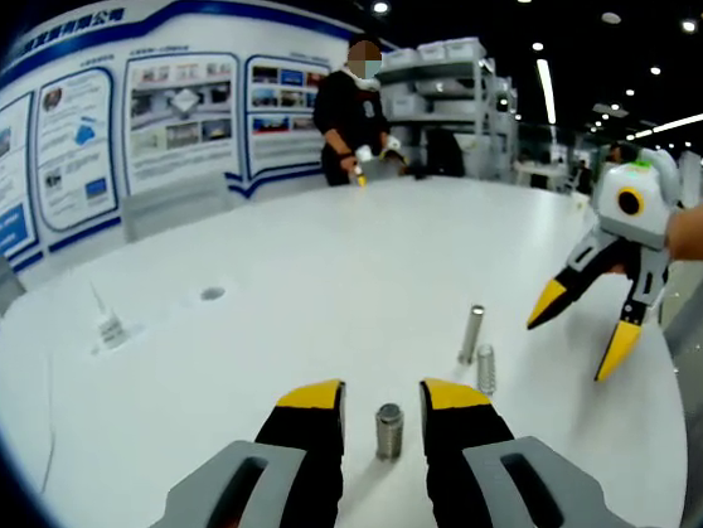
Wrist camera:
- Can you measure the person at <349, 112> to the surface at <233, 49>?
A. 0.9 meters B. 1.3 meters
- B. 1.3 meters
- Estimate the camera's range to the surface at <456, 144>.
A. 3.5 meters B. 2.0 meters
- B. 2.0 meters
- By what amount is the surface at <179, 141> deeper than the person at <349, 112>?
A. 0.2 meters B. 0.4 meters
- A. 0.2 meters
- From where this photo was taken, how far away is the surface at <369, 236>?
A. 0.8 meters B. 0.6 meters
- B. 0.6 meters
